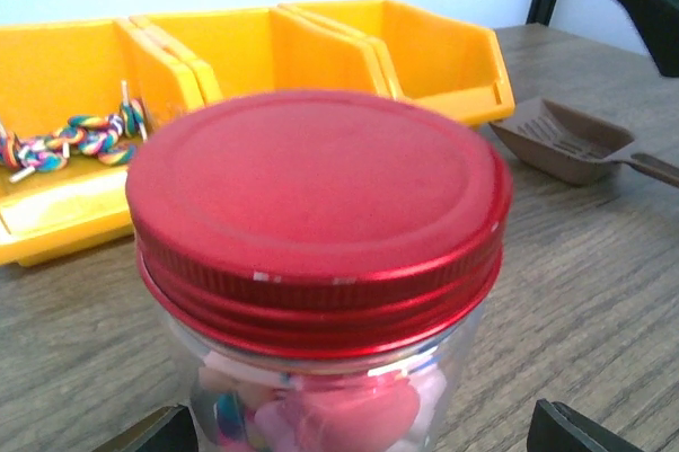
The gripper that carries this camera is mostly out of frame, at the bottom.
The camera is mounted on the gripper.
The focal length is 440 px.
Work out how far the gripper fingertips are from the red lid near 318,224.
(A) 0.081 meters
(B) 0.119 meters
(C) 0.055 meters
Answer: C
